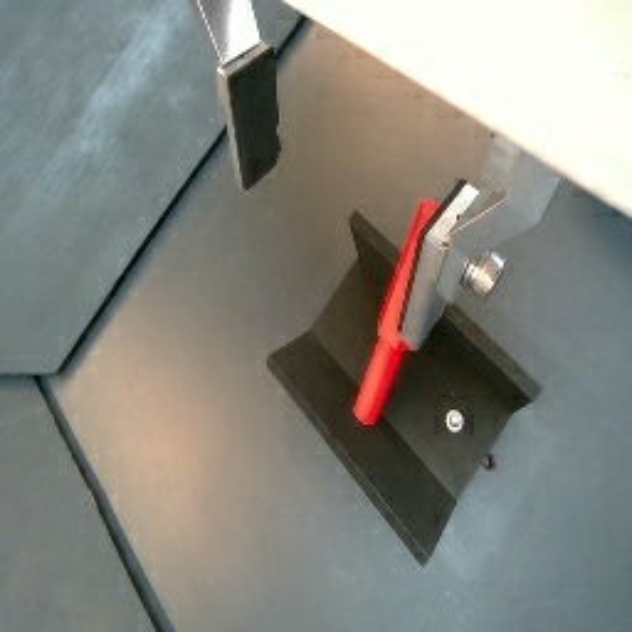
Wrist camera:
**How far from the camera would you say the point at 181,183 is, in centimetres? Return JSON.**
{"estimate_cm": 32}

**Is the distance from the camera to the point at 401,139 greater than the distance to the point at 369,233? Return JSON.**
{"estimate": true}

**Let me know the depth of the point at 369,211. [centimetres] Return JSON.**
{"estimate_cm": 28}

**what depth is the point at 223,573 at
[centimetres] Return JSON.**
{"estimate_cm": 25}

